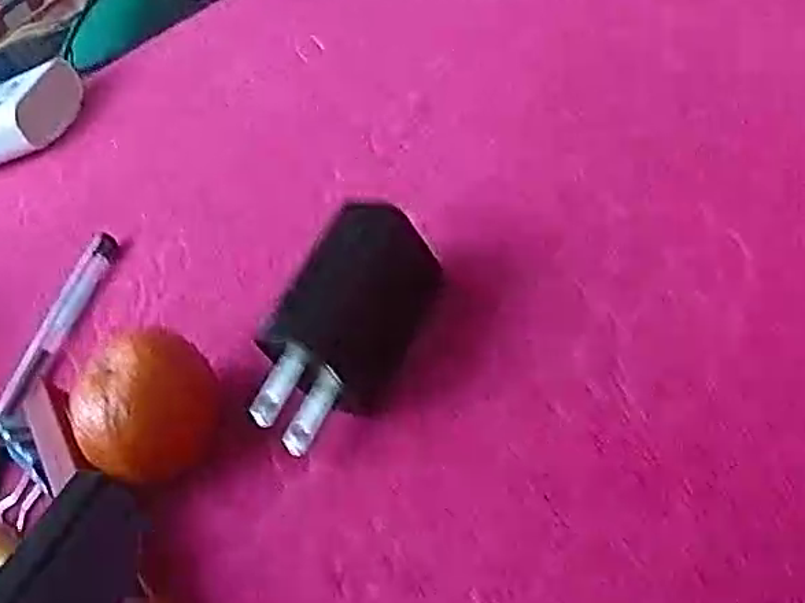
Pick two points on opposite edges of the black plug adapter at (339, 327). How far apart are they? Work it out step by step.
True span ≈ 3.1 cm
Edges: (286, 292), (398, 366)
Apparent span = √((398 - 286)² + (366 - 292)²) = 134 px
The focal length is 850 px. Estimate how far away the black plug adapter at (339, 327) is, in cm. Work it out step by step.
Depth = focal length × true span / apparent span = 850 × 3.1 / 134 = 19.7 cm
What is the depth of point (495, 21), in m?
0.288
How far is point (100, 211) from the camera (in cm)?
31.5
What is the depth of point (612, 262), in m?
0.193
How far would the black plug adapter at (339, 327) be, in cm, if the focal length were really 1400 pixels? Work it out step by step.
Depth = focal length × true span / apparent span = 1400 × 3.1 / 134 = 32.4 cm
